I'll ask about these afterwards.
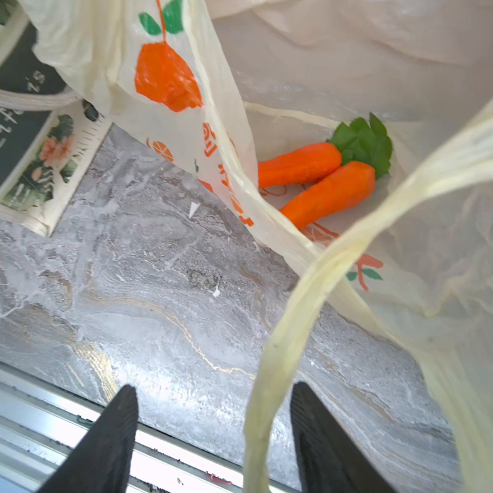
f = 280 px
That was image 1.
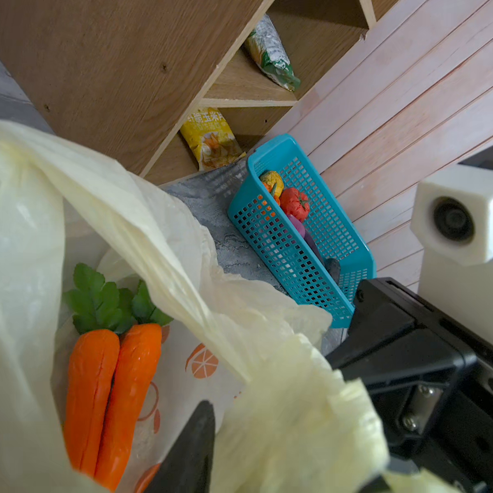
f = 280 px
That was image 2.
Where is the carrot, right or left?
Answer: Left
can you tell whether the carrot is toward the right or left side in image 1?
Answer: Right
